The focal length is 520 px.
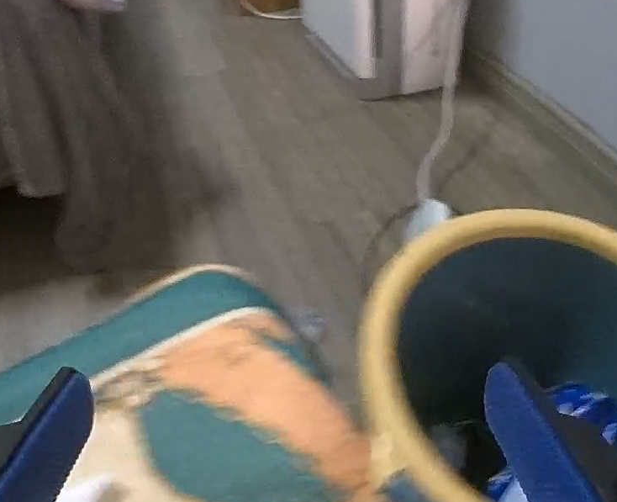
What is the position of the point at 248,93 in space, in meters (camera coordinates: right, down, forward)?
(-0.129, -0.339, 1.079)

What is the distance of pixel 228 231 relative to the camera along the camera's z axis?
769mm

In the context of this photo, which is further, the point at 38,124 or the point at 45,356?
the point at 38,124

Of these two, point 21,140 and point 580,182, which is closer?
point 21,140

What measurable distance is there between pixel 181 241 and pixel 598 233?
57.6 centimetres

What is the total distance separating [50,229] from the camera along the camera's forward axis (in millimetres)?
793

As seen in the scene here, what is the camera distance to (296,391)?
0.310 meters

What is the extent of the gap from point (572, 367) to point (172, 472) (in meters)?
0.344

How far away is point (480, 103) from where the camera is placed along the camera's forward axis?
3.301 feet

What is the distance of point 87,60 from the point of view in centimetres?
67.1

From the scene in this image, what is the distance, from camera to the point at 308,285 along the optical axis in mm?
688

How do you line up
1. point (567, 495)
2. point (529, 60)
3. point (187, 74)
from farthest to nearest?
point (187, 74) > point (529, 60) > point (567, 495)

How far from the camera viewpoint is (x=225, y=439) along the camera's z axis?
28.8cm

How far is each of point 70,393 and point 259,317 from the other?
264mm

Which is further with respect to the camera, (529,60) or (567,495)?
(529,60)

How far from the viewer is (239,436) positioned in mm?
288

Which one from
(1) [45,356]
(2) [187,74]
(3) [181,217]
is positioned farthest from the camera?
(2) [187,74]

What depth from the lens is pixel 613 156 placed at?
29.32 inches

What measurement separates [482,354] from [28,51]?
1.985 ft

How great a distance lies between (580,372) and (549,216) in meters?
0.153

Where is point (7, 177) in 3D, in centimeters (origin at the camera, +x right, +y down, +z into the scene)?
(-41.1, -9.8, 61.9)

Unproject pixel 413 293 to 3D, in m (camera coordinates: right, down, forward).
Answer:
(0.068, 0.027, 0.331)

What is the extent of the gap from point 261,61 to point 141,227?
610 millimetres
